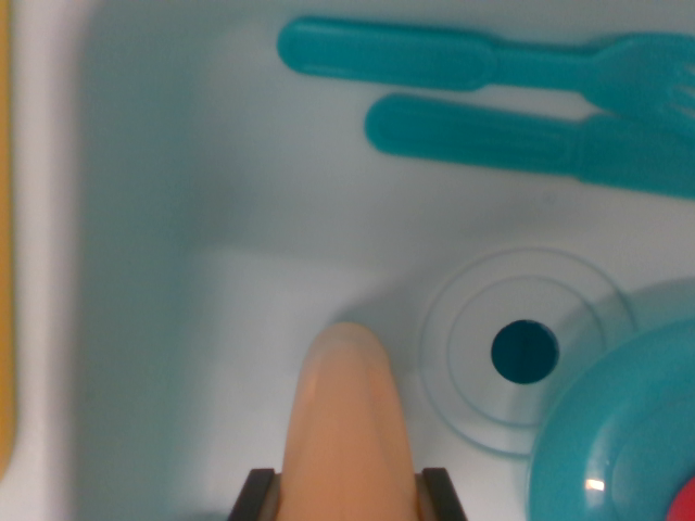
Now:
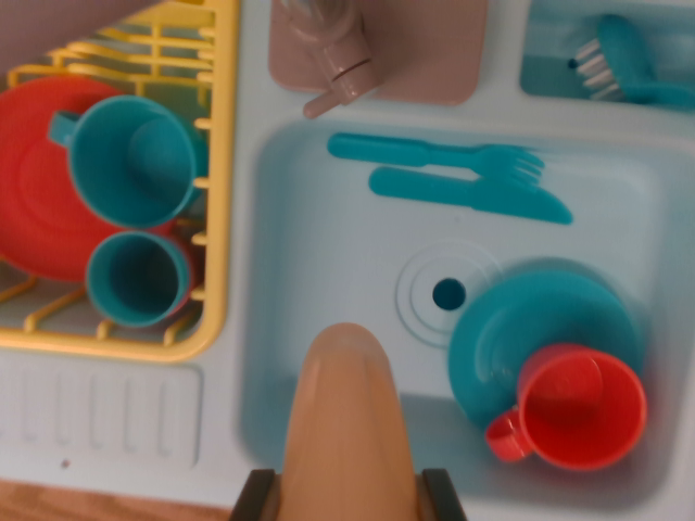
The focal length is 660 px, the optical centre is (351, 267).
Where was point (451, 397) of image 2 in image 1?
out of view
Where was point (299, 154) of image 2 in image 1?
[217, 65]
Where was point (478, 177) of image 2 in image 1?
[594, 112]
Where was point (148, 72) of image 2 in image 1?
out of view
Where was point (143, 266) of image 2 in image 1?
out of view
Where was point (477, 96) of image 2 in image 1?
out of view
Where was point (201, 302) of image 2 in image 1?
out of view
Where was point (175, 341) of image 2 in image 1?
out of view
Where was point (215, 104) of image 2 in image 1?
out of view
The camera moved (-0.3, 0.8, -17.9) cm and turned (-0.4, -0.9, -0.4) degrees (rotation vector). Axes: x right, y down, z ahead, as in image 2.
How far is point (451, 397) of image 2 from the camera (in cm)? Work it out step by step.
In image 1: out of view, so can't triangulate
Depth by eye ≈ 36.8 cm
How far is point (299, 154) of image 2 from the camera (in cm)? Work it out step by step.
In image 1: (217, 65)
Lens distortion: small
Without the rotation = (217, 65) rotated by (0.4, 0.9, 0.4) degrees = (229, 60)
Parallax in y = 60 - 154 = -94 px
Pixels from centre = 60 - 267 = -207 px
Depth = (focal length × move down - pixels from centre × move ahead) / parallax = (660 × 0.8 - (-207) × (-17.9)) / (-94) = (528 - 3705.3) / (-94) = -3177.3 / (-94) = 33.8 cm
